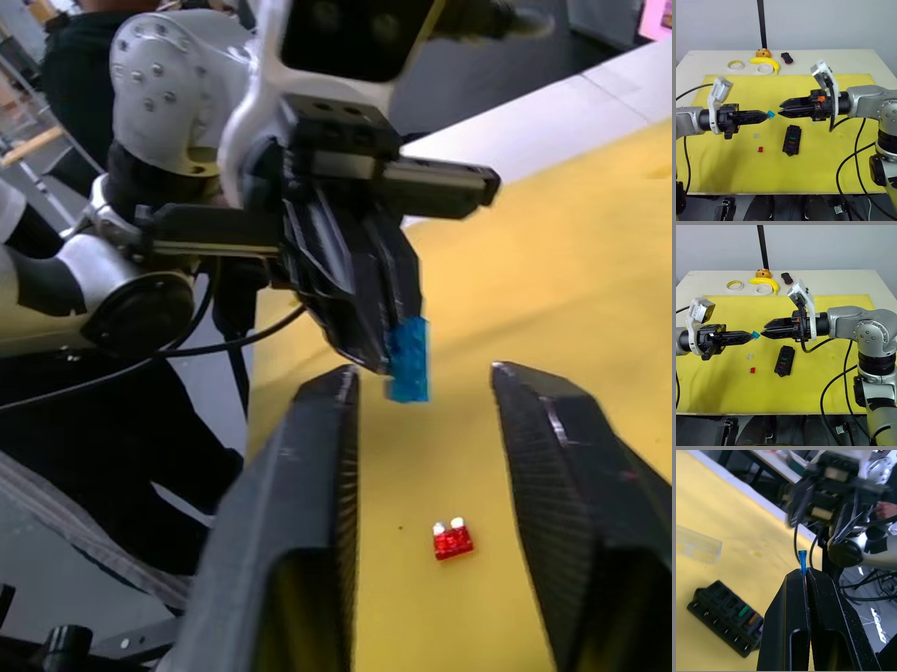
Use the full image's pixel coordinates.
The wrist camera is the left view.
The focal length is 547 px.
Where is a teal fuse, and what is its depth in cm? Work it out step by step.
Pixel: (406, 359)
Edges: (408, 317), (408, 402)
Size in pixels = 402 − 317 = 85 px
Actual size ≈ 2.0 cm
Depth = focal length × actual size / size in pixels = 547 × 2.0 / 85 = 12.9 cm
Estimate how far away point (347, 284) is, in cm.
13.0
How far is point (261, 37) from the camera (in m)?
0.165
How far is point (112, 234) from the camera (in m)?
0.302
